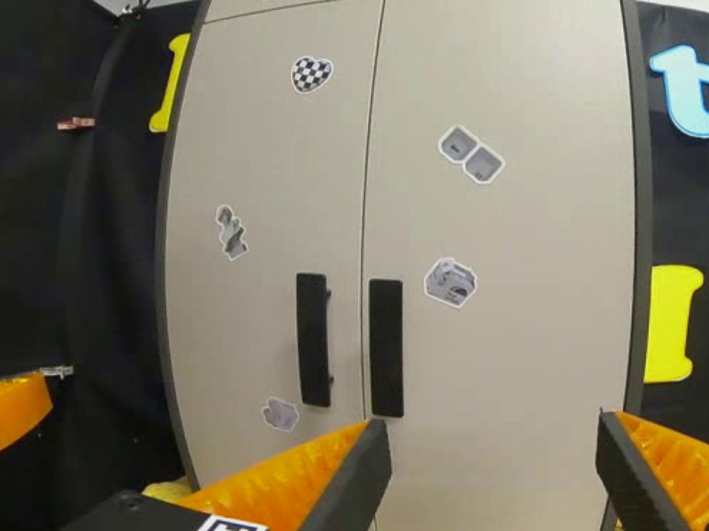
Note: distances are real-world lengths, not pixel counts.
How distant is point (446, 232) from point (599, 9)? 12in.
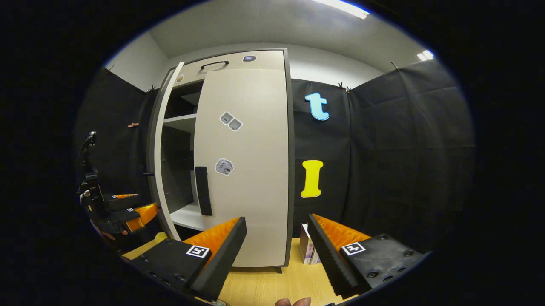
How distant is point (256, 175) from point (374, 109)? 41in.
